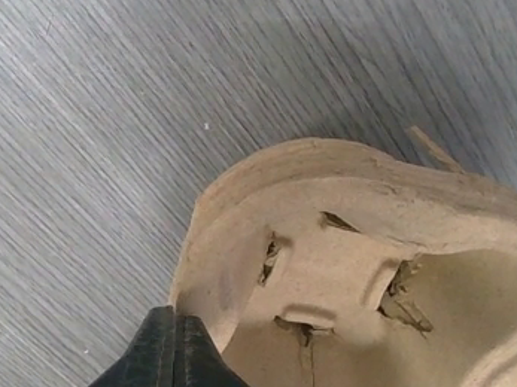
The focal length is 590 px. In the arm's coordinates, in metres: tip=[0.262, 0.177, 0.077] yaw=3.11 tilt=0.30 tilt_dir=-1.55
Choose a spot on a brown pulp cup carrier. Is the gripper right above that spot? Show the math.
Brown pulp cup carrier: at (365, 285)
Going straight down, the gripper lands at: (179, 206)
Gap right in the image ≈ 0.063 m
Gap up in the image ≈ -0.017 m
Image right, in the arm's axes = (cos(yaw), sin(yaw)) = (cos(3.11), sin(3.11)) = (-1.000, 0.032)
Image up, in the arm's axes = (-sin(yaw), cos(yaw)) = (-0.032, -1.000)
Move = gap right × image right + gap up × image up = 0.063 × (-1.000, 0.032) + (-0.017) × (-0.032, -1.000) = (-0.062, 0.019) m
Target = tip + move = (0.262, 0.177) + (-0.062, 0.019) = (0.200, 0.196) m
Distance to move = √((-0.062)² + 0.019²) = 0.065 m
Lined up (within 0.02 m)? 0.065 ≥ 0.02, so no
